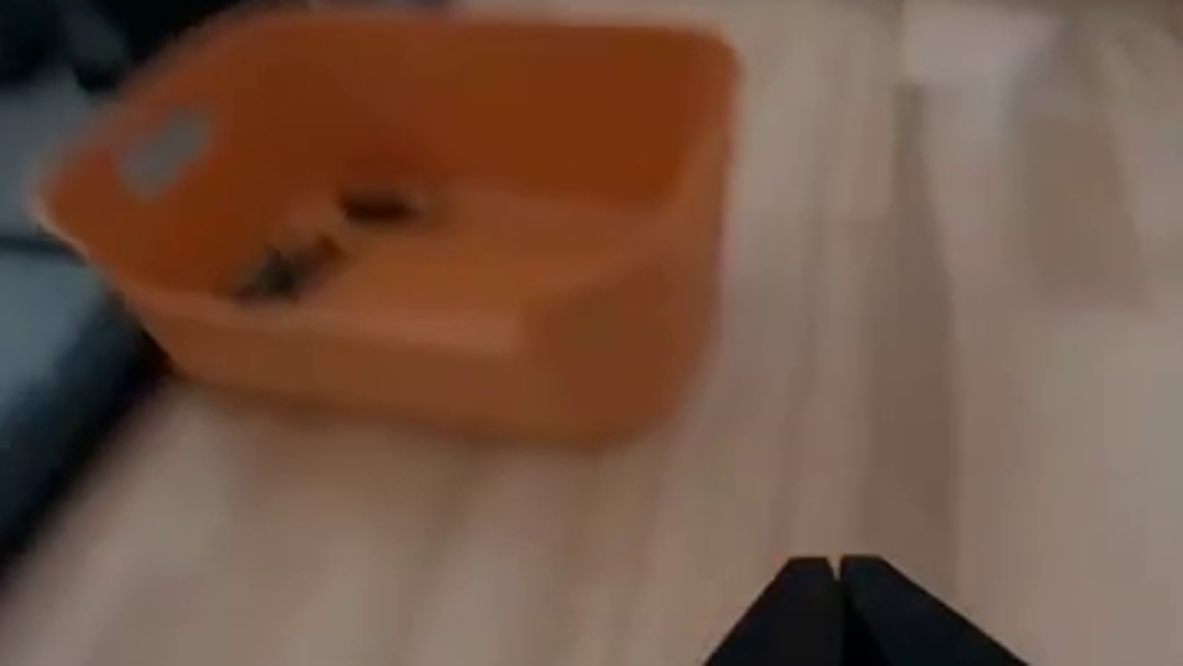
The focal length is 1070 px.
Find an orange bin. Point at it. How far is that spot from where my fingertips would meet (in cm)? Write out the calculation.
Where the fingertips would meet: at (827, 605), depth ≈ 11.0 cm
Orange bin: at (387, 196), depth ≈ 43.5 cm
Forward = object depth - fingertip depth = 43.5 - 11.0 = 32.5 cm
Right of the fingertips ≈ -15.0 cm
Down from the fingertips ≈ -11.0 cm
Total distance = √(forward² + right² + down²) = √(32.5² + (-15.0)² + (-11.0)²) = 37.4 cm
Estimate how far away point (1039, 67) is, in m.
0.485
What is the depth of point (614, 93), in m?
0.400
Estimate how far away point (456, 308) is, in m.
0.388
